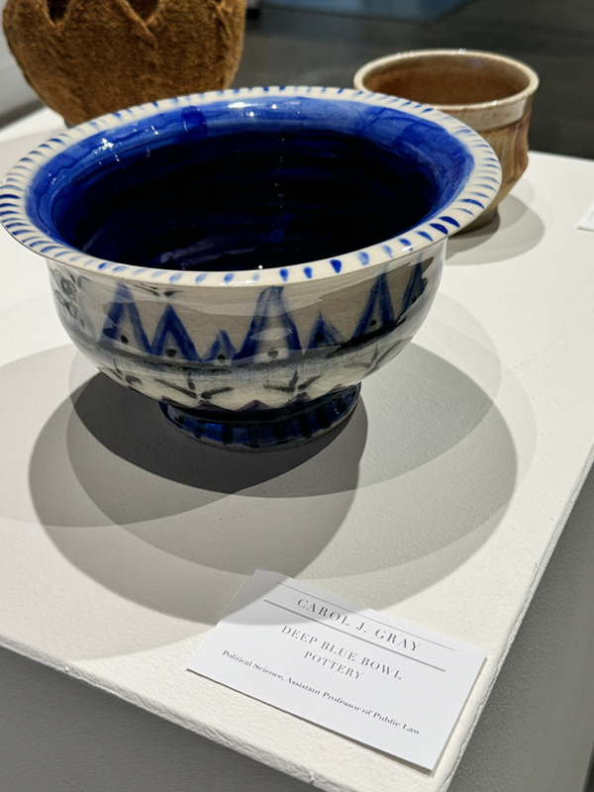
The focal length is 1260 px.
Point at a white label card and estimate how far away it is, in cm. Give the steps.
Location: (343, 665)
Opposite edges: (218, 624), (461, 707)
Size in the image = √((461 - 218)² + (707 - 624)²) = 257 px
Real size ≈ 9.1 cm
Distance from the camera = focal length · real size / size in the image = 1260 · 9.1 / 257 = 44.6 cm
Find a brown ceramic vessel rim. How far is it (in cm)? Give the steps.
Location: (456, 52)
Opposite edges: (361, 66), (538, 84)
Size in the image = √((538 - 361)² + (84 - 66)²) = 178 px
Real size ≈ 9.6 cm
Distance from the camera = focal length · real size / size in the image = 1260 · 9.6 / 178 = 68.0 cm
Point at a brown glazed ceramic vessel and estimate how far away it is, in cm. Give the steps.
Location: (465, 99)
Opposite edges: (388, 55), (527, 137)
Size in the image = √((527 - 388)² + (137 - 55)²) = 161 px
Real size ≈ 8.9 cm
Distance from the camera = focal length · real size / size in the image = 1260 · 8.9 / 161 = 69.7 cm
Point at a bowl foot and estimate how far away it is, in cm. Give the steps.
Location: (265, 423)
Opposite edges: (178, 427), (350, 413)
Size in the image = √((350 - 178)² + (427 - 413)²) = 173 px
Real size ≈ 7.1 cm
Distance from the camera = focal length · real size / size in the image = 1260 · 7.1 / 173 = 51.7 cm
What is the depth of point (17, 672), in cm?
47.4
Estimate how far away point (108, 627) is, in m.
0.46
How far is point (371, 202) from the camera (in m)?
0.53
